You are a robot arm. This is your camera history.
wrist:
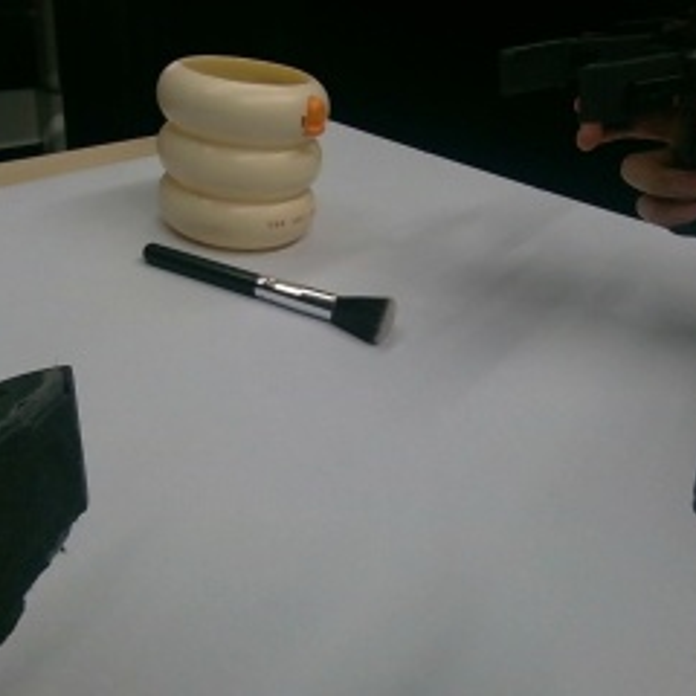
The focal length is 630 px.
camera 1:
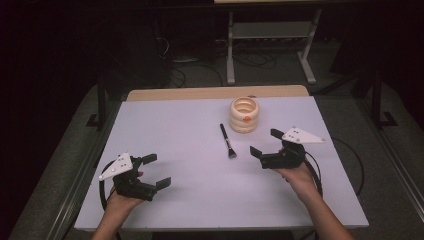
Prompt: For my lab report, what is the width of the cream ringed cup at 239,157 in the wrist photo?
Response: Edge to edge, the cream ringed cup at 239,157 in the wrist photo spans 9.7 centimeters.

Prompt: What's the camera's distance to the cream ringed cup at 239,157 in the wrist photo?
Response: Seen from the camera, the cream ringed cup at 239,157 in the wrist photo lies at a depth of 36.0 centimeters.

